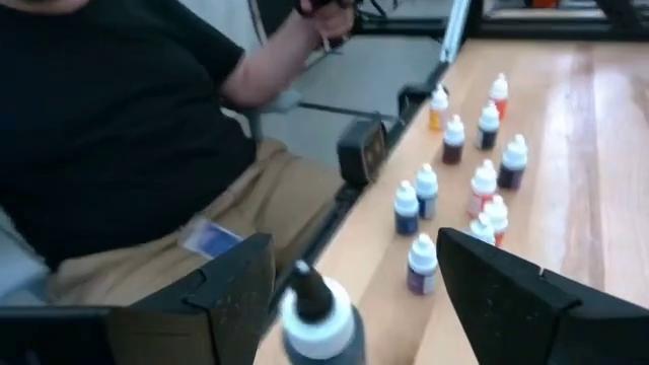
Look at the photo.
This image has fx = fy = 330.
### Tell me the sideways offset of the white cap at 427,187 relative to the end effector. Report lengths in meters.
For the white cap at 427,187: 0.068 m right.

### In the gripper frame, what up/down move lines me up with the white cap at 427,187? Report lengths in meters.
It's 0.036 m down in the gripper's frame.

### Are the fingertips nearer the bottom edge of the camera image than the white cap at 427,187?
Yes.

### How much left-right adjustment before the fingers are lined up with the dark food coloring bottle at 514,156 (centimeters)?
About 14.5 cm right, I think.

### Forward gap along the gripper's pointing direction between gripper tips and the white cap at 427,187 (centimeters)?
Roughly 14.5 cm.

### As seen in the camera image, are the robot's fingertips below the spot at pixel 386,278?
No.

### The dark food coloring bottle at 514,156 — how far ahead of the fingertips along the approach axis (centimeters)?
The dark food coloring bottle at 514,156: 16.6 cm.

